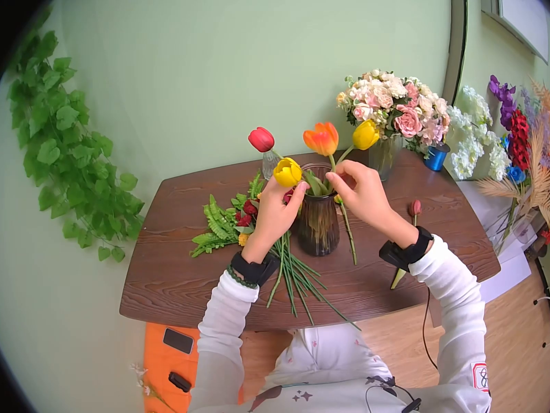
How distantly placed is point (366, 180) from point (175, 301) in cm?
53.2

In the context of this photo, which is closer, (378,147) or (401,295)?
(401,295)

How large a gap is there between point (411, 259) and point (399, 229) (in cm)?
5.1

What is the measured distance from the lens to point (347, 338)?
44.5 cm

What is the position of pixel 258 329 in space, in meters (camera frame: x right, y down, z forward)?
(-0.042, 0.271, 0.412)

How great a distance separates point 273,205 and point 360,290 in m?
0.282

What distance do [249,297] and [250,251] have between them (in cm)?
8.0

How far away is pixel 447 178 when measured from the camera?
0.589 metres

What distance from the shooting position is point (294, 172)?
0.923ft

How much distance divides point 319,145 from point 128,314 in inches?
26.62

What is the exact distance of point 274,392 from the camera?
232 millimetres

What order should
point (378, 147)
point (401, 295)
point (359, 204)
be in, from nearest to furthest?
point (359, 204) < point (401, 295) < point (378, 147)

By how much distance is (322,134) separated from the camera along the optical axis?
0.247m

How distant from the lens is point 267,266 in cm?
37.1

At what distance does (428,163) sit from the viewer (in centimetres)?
63.6

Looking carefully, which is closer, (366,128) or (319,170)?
(366,128)

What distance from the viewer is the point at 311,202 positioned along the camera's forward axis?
0.376 meters

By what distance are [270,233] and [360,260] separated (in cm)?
26.3

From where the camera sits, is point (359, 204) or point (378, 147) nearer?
point (359, 204)

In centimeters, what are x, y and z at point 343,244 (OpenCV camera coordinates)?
(17.0, 9.4, 50.3)

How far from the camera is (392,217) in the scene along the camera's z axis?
272mm

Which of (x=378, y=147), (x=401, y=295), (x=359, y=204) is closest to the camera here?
(x=359, y=204)

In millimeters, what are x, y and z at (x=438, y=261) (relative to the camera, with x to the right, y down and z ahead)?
(236, 78, 231)
